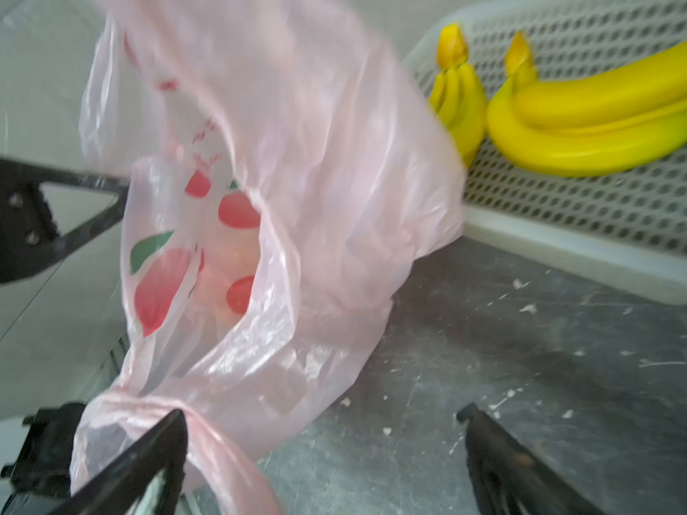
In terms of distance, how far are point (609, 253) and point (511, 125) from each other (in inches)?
6.82

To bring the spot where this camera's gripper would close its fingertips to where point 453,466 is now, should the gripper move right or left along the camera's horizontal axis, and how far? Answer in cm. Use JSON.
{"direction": "right", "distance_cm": 9.3}

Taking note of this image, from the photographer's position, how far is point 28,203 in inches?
6.53

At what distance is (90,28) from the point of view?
48.9 cm

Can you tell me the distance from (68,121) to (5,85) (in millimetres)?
81

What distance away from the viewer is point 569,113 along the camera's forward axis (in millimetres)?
252

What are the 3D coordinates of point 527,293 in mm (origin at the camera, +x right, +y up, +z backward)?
(170, -31, -277)

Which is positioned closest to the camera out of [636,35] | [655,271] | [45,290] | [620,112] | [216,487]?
[216,487]

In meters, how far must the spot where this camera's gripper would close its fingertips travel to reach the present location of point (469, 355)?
0.22

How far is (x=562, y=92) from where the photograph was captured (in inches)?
10.03

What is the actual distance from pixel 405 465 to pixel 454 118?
33.7 centimetres

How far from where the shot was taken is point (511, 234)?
0.674ft

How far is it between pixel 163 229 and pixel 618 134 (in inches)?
14.04

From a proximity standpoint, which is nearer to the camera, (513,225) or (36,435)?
(513,225)

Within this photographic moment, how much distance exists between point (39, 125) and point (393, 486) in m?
0.73

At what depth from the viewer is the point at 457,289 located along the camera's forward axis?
310mm

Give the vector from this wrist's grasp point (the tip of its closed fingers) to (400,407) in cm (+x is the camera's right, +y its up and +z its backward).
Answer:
(5.8, -8.5, -18.6)

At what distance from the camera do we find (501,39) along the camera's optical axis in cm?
35.6

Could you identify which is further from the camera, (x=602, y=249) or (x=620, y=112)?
(x=620, y=112)

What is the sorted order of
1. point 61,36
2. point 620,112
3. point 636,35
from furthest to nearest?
1. point 61,36
2. point 636,35
3. point 620,112

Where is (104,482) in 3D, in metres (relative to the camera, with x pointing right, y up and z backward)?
(-0.054, -0.047, -0.062)

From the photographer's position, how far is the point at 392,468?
0.26m

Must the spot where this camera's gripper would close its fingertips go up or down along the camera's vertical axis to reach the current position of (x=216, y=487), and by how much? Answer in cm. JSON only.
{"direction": "down", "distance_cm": 3.8}

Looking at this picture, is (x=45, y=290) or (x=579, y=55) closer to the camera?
(x=579, y=55)

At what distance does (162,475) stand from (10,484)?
1.327 feet

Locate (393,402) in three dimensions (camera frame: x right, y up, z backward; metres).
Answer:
(0.049, -0.134, -0.286)

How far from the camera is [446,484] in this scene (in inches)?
9.33
